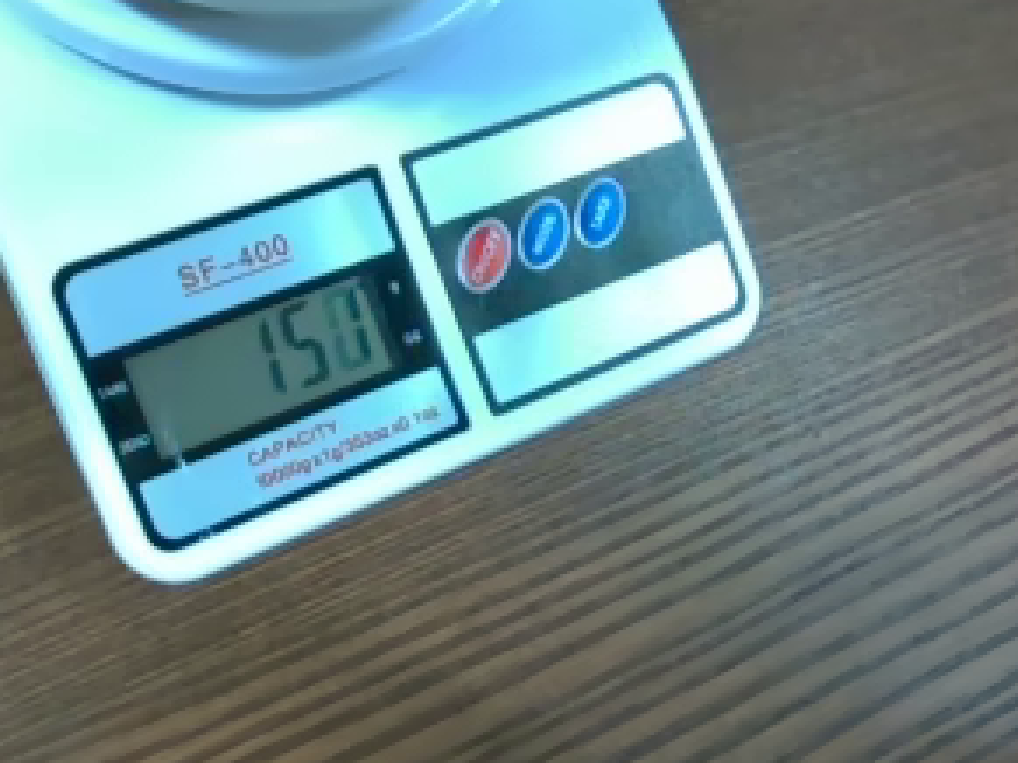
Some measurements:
Along the viewing direction, how far away is the display?
[A] 0.218 m
[B] 0.624 m
[C] 0.369 m
[D] 0.129 m
A
How broad is the display?
[A] 0.020 m
[B] 0.042 m
[C] 0.004 m
[D] 0.009 m
A
Looking at this picture, how long is the display?
[A] 0.071 m
[B] 0.049 m
B
Tell me the distance from the viewpoint to the scale.
[A] 0.223 m
[B] 0.090 m
[C] 0.141 m
[D] 0.353 m
A
